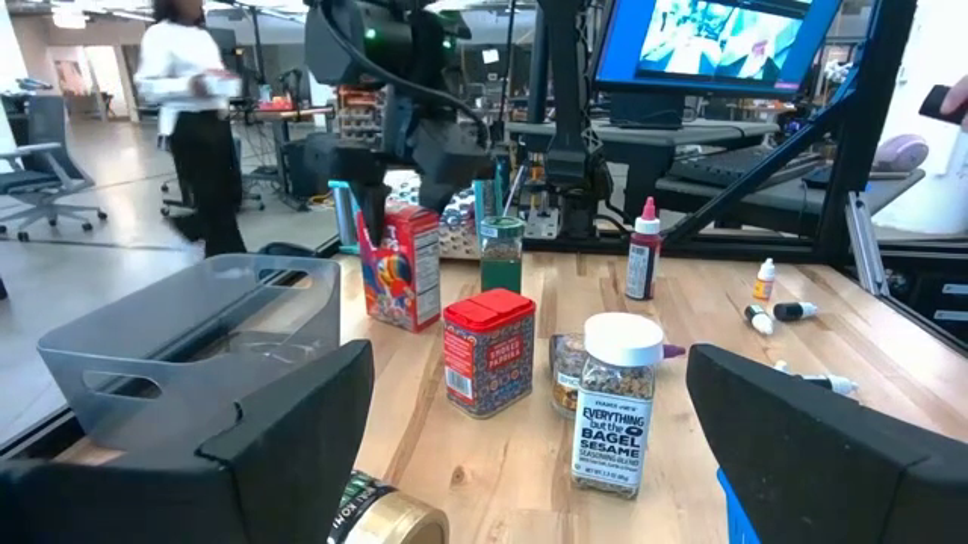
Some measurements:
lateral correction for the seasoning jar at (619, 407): Right
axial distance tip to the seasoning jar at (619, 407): 6.4 in
